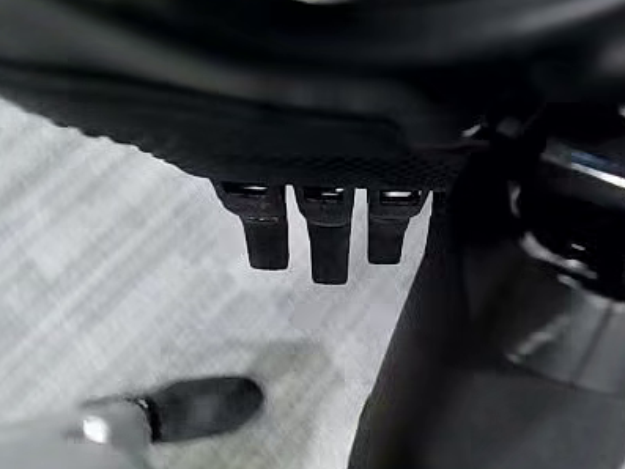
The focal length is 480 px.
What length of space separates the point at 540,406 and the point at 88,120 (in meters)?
0.07

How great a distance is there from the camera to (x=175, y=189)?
0.62 m

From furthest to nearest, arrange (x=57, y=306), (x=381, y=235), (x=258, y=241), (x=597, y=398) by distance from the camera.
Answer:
(x=57, y=306), (x=258, y=241), (x=381, y=235), (x=597, y=398)

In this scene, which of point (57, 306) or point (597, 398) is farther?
point (57, 306)

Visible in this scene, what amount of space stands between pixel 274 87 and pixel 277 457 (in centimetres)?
58.5

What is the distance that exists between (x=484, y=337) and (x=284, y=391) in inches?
22.02

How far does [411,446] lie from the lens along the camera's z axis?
7.3 cm

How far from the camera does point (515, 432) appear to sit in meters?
0.06

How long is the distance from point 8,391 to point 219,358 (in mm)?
219

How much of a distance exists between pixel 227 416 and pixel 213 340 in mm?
90

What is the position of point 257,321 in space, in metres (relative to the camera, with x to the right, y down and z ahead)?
(-0.066, 0.108, 0.596)

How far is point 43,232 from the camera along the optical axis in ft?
1.98

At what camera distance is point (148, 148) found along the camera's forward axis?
3.19 inches

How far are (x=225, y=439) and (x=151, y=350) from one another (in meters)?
0.14

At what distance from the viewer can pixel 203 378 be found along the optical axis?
58.1 centimetres

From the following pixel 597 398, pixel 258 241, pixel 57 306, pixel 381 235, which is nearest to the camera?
pixel 597 398

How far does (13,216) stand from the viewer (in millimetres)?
606

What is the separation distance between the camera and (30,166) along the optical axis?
0.62m

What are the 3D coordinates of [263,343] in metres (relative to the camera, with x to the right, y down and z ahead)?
(-0.058, 0.134, 0.592)

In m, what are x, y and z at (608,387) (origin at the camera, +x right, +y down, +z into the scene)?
(0.035, 0.018, 0.050)

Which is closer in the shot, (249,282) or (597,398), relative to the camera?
(597,398)

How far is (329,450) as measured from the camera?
22.61 inches

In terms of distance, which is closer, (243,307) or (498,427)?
(498,427)
